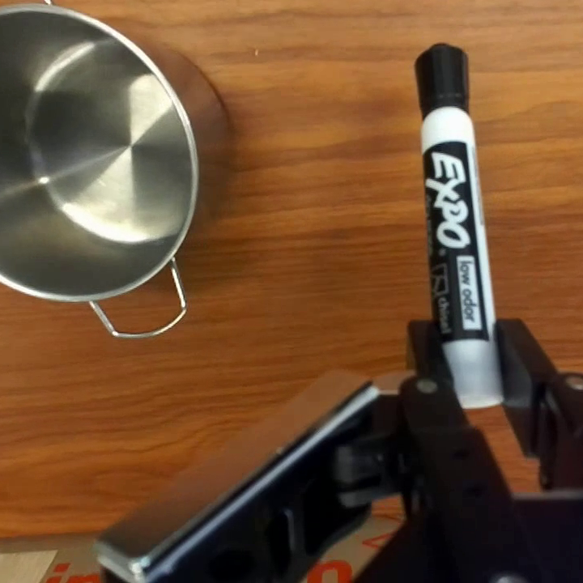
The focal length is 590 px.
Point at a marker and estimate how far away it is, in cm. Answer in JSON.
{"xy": [459, 265], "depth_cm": 16.4}
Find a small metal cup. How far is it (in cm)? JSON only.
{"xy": [64, 132], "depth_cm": 25.6}
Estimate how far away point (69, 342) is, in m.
0.291
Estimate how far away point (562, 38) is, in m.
0.247
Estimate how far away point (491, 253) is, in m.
0.278
